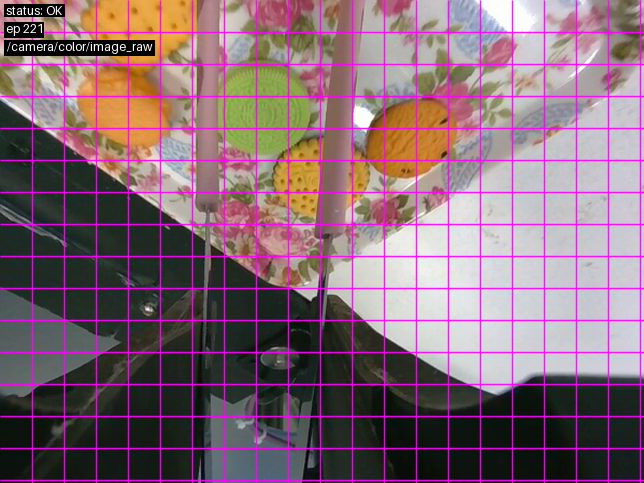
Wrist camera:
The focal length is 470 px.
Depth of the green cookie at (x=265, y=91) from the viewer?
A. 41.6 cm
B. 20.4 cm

B

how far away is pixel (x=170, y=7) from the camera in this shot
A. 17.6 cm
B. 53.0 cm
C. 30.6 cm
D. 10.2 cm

A

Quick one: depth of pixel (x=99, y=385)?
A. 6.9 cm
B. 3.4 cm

A

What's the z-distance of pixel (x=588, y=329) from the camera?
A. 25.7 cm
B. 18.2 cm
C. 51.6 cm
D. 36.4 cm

D

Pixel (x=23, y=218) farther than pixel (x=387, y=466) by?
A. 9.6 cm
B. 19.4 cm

B

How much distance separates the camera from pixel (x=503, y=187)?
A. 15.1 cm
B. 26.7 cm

B

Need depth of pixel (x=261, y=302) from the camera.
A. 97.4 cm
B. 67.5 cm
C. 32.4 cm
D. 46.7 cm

C

